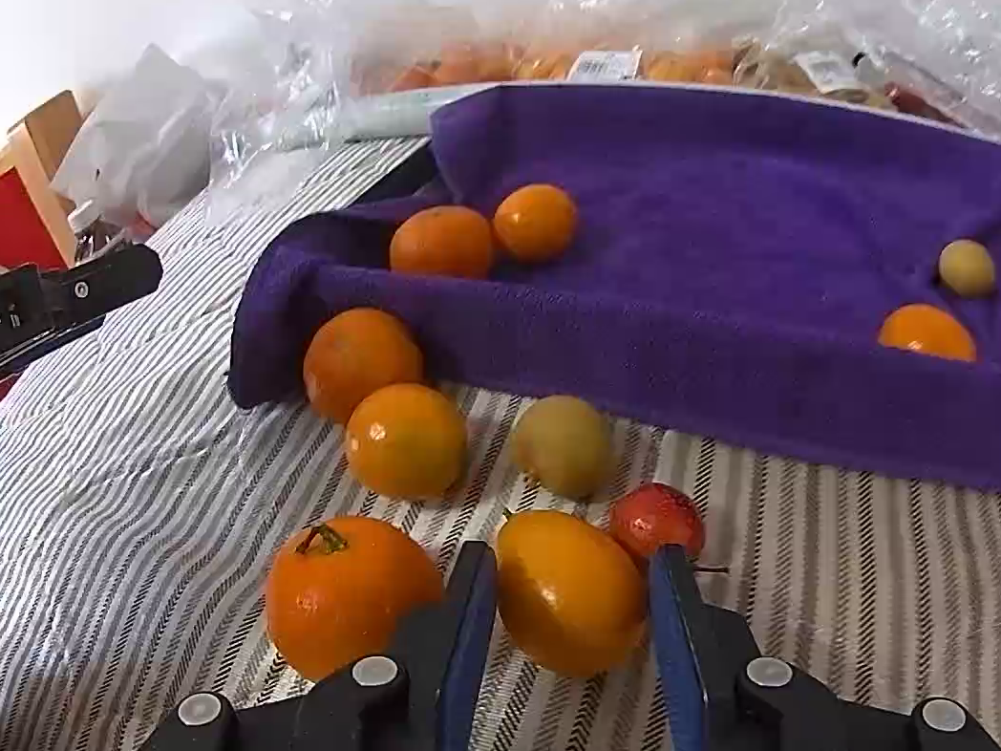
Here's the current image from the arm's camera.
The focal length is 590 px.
Poking the small yellow fruit at pixel (966, 268) so it drifts toward the small red fruit at pixel (657, 521): left or right side, as the camera sees it?
Right

Which way, right or left in the camera's view, would the greenish-yellow fruit at pixel (562, 446) move if kicked on the side turned toward the small yellow fruit at pixel (966, 268)?
Left

